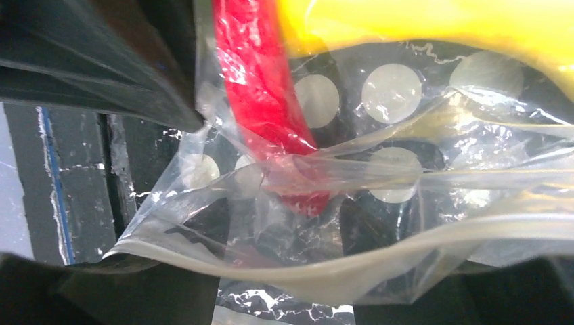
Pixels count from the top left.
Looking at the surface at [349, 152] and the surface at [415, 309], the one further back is the surface at [349, 152].
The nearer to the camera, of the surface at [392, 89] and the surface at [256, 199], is the surface at [392, 89].
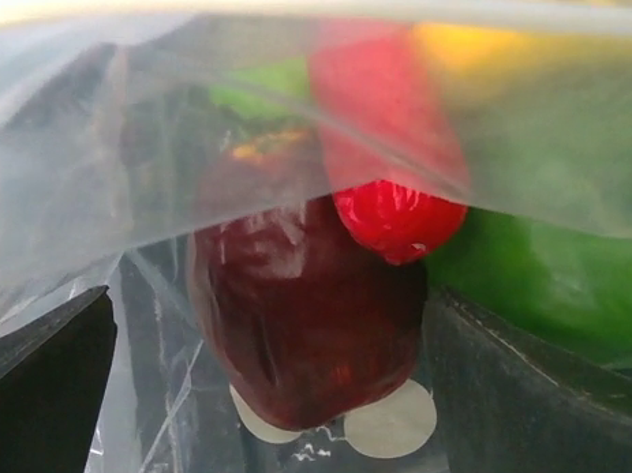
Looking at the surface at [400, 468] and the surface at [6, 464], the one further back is the surface at [400, 468].
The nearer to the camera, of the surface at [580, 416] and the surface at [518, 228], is the surface at [580, 416].
